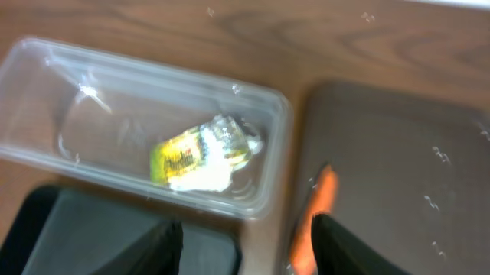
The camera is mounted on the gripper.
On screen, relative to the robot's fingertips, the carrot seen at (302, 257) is lower.
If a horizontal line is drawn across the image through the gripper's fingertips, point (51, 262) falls below it.
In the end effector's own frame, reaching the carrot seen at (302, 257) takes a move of 6.7 cm right, 19.0 cm down and 13.5 cm forward.
